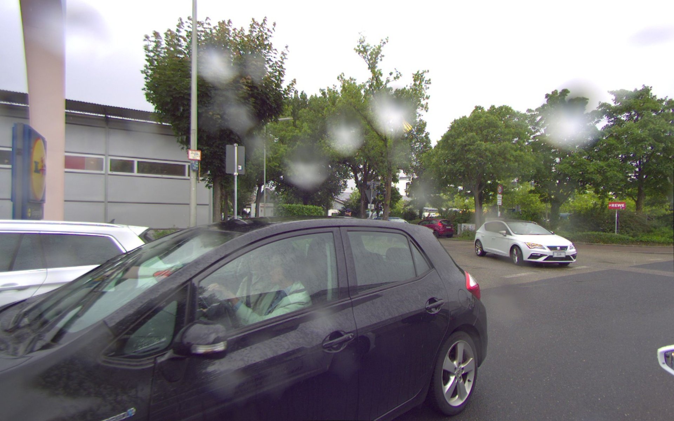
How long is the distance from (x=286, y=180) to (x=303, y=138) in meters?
15.3

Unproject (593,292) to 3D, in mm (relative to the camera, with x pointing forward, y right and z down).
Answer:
(6878, 5055, 1513)

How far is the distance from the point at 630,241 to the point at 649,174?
19.3ft

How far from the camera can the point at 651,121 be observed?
73.6ft

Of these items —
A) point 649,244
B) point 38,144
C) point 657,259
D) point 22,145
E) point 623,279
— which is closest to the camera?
point 22,145

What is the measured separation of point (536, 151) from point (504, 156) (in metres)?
3.47

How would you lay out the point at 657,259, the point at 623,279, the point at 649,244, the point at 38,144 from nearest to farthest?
the point at 38,144 → the point at 623,279 → the point at 657,259 → the point at 649,244

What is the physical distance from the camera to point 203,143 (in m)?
8.93

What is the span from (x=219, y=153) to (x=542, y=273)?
9049mm

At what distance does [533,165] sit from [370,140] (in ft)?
46.3

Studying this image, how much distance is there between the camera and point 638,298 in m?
6.47

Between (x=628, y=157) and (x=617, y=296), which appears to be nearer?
(x=617, y=296)

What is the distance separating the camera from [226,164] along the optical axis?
784 centimetres

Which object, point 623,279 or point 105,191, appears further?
point 105,191

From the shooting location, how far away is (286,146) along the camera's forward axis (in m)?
32.0

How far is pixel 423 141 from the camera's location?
35.0 m

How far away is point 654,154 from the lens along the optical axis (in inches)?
872

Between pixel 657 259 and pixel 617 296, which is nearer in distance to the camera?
pixel 617 296

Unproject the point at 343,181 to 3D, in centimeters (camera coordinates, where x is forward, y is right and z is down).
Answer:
(5075, 65, -452)

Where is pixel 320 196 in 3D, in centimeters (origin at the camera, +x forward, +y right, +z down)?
(5027, -276, -230)

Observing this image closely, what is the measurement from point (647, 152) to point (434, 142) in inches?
605

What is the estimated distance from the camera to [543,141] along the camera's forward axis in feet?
83.5

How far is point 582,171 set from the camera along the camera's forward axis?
21358mm
